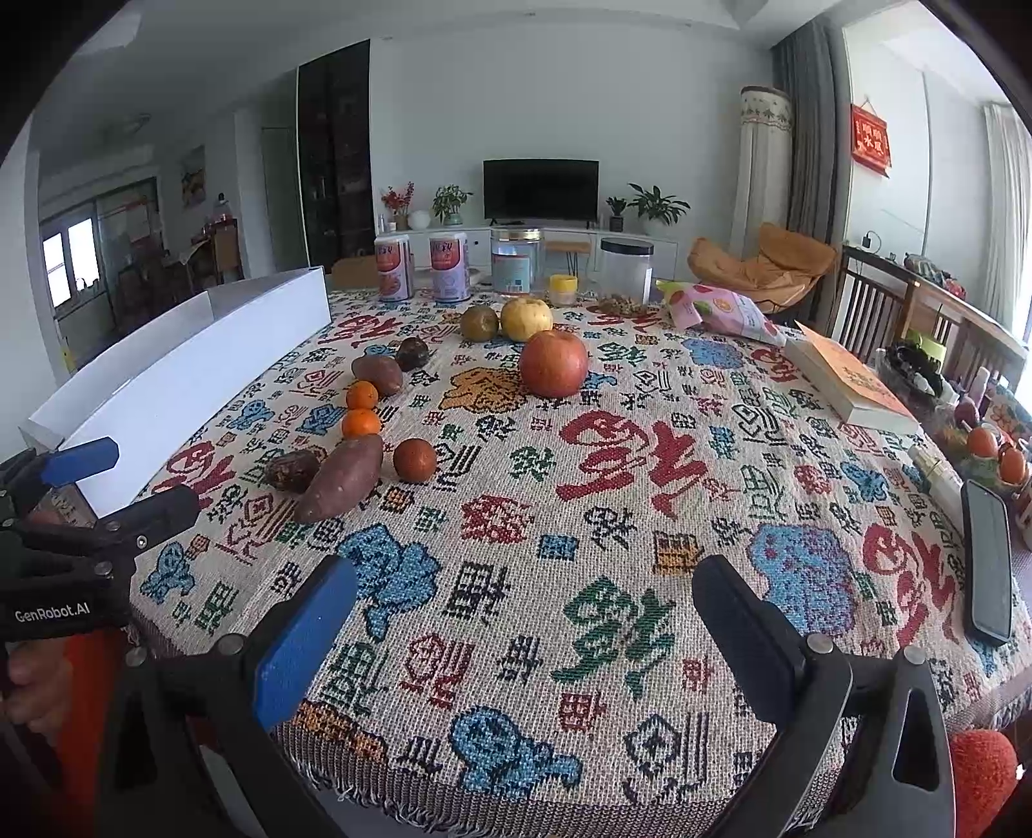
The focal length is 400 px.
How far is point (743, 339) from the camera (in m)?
0.523
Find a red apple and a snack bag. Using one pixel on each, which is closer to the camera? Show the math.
Red apple: at (553, 359), depth ≈ 34.3 cm
Snack bag: at (725, 312), depth ≈ 50.4 cm
Depths: 34.3 < 50.4
Answer: red apple
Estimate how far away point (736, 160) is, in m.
2.003
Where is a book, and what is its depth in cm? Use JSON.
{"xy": [854, 388], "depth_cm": 33.5}
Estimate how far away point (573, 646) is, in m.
0.178
